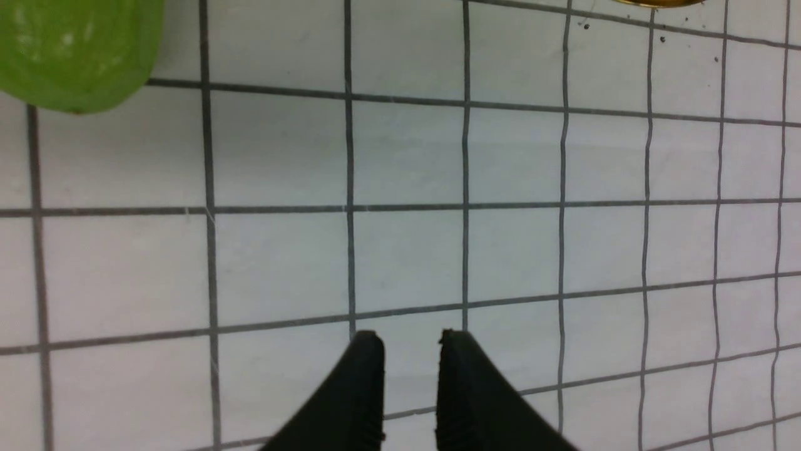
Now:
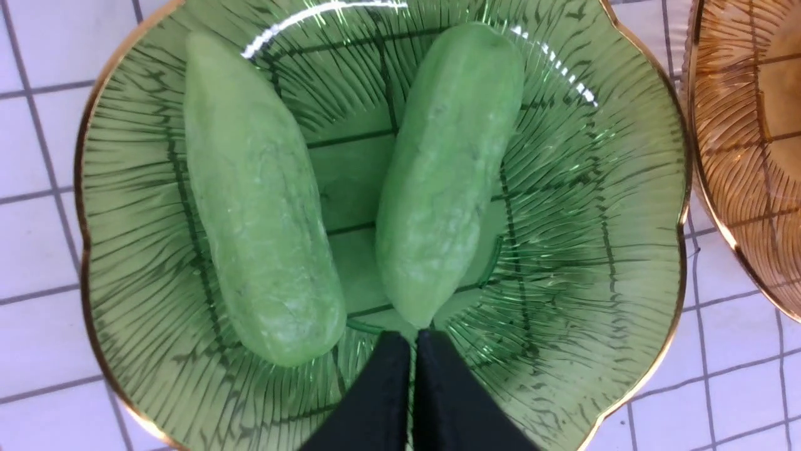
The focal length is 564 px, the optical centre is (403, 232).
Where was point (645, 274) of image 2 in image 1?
out of view
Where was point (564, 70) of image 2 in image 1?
out of view
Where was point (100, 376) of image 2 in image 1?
out of view
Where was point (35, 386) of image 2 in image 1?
out of view
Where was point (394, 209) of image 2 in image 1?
out of view
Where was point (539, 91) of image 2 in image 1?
out of view
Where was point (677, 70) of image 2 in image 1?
out of view
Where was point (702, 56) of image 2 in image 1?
out of view
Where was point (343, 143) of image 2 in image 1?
out of view
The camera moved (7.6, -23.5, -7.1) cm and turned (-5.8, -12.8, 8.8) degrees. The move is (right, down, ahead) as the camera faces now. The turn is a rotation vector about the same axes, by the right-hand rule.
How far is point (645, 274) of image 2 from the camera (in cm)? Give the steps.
Match in image 1: out of view, so can't triangulate
Estimated depth ≈ 25.9 cm
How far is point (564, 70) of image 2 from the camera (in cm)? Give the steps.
Match in image 1: out of view, so can't triangulate
Estimated depth ≈ 25.0 cm
